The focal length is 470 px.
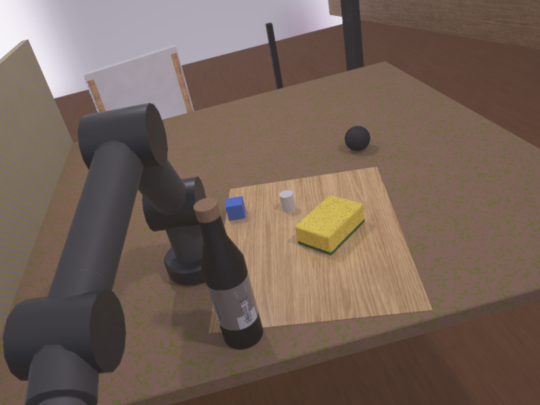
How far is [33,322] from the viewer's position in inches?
17.01

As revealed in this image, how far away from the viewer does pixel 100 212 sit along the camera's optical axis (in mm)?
506

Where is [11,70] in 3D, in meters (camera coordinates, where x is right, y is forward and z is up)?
(-0.652, 1.159, 0.334)

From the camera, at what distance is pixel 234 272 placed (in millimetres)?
608

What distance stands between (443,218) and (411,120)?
42.0cm

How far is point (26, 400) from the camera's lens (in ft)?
1.322

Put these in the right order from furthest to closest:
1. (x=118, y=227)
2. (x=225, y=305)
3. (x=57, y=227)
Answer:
1. (x=57, y=227)
2. (x=225, y=305)
3. (x=118, y=227)

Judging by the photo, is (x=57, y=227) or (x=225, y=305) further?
(x=57, y=227)

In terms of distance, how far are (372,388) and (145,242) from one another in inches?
35.44

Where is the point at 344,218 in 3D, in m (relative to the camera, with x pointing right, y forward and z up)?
(0.129, 0.835, -0.027)

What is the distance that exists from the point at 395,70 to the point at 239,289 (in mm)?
1132

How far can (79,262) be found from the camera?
47.2 cm

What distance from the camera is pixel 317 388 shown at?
4.893 ft

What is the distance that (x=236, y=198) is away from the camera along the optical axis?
3.168ft

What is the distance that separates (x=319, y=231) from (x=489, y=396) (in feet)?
3.047

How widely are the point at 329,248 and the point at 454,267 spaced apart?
0.635 ft

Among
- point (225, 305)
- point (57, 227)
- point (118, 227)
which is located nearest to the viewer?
point (118, 227)

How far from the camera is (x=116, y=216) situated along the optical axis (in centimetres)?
51.4

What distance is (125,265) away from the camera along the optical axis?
89.8cm

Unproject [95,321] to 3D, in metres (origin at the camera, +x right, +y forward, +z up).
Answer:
(-0.163, 0.434, -0.111)

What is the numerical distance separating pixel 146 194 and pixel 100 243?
0.646 ft
